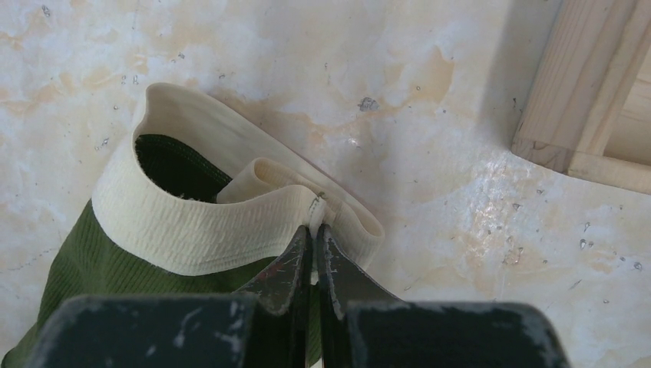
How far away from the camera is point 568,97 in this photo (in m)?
0.092

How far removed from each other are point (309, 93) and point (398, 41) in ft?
0.136

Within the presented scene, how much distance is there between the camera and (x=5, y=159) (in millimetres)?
190

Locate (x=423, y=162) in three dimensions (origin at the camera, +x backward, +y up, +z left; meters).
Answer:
(-0.138, 0.010, -0.041)

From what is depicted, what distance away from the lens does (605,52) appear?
81mm

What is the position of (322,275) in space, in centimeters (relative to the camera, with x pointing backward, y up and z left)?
(-9.1, -2.5, 0.1)

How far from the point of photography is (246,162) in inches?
5.92

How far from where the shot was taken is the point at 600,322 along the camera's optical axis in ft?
0.444

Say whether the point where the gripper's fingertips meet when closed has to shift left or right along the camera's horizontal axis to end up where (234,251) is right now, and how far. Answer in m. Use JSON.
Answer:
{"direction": "left", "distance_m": 0.033}

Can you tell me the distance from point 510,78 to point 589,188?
0.052 meters

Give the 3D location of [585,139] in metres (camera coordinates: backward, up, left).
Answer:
(-0.080, 0.012, -0.064)

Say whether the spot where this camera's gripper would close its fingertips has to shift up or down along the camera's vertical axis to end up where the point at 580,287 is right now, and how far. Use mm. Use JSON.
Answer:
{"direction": "down", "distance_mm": 21}

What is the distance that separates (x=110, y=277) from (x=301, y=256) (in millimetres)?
101

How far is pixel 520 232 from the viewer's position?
0.443ft

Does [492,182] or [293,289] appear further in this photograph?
[492,182]

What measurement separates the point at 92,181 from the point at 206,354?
0.625 feet

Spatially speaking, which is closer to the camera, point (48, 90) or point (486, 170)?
point (486, 170)

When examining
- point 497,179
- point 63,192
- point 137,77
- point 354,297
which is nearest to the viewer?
point 354,297

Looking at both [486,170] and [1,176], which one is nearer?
[486,170]

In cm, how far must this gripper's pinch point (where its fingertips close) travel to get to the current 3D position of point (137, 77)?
11.4

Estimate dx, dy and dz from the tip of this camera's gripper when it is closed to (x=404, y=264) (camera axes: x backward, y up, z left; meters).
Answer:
(0.000, -0.015, -0.039)

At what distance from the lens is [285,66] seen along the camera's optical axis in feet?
0.467

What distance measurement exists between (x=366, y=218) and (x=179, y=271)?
8.0cm

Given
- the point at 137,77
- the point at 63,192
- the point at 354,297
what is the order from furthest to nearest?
1. the point at 63,192
2. the point at 137,77
3. the point at 354,297

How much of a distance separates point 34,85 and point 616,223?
0.280 metres

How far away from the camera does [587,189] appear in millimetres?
126

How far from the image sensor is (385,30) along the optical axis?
13.0cm
